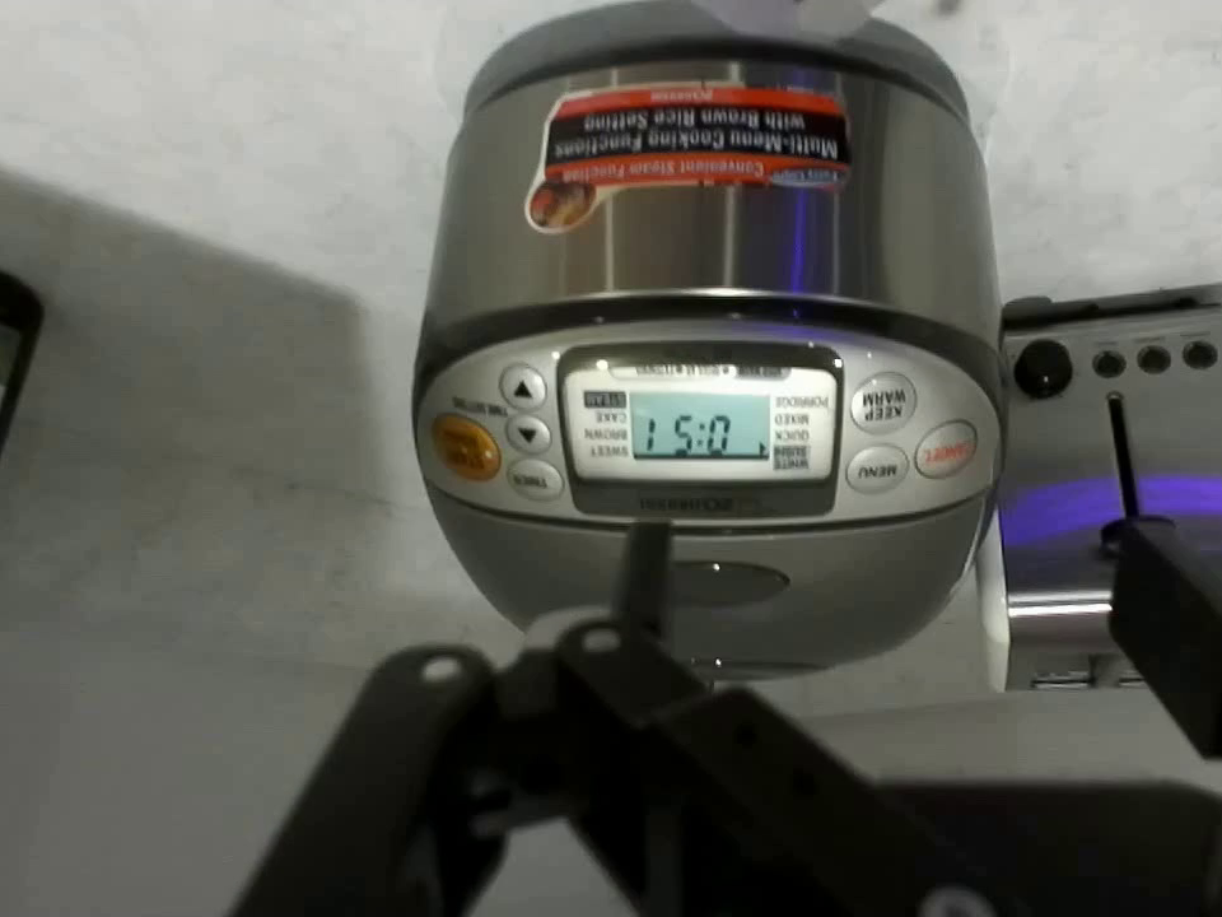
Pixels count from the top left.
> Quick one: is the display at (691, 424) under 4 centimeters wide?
yep
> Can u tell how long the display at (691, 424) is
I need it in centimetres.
Around 4.3 centimeters long.
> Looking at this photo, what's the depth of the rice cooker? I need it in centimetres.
Its depth is about 27.9 centimeters.
